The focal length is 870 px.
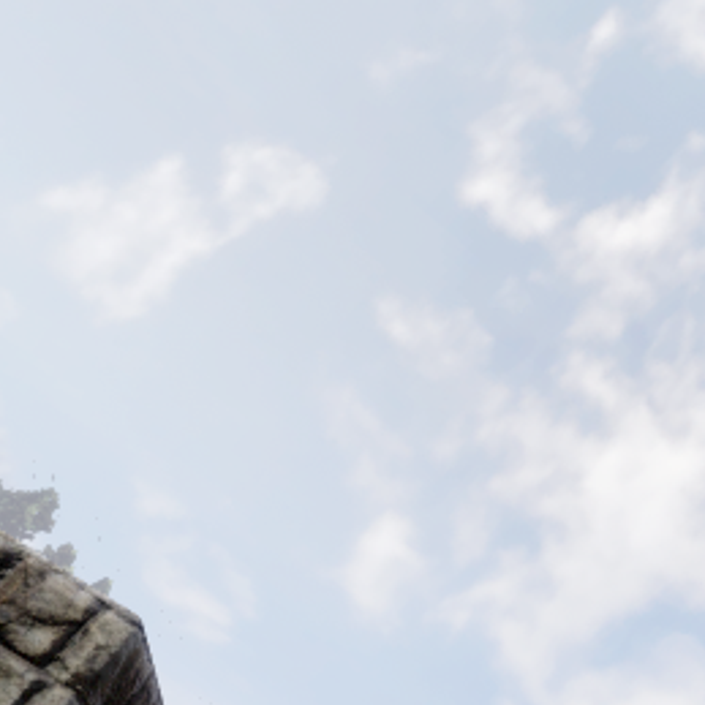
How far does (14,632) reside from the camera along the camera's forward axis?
357 cm

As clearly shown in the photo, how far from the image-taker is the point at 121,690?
369cm

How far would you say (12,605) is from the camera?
12.0 ft

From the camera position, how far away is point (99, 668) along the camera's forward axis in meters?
3.48

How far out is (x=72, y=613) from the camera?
3630 millimetres

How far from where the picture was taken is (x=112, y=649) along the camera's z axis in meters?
3.53
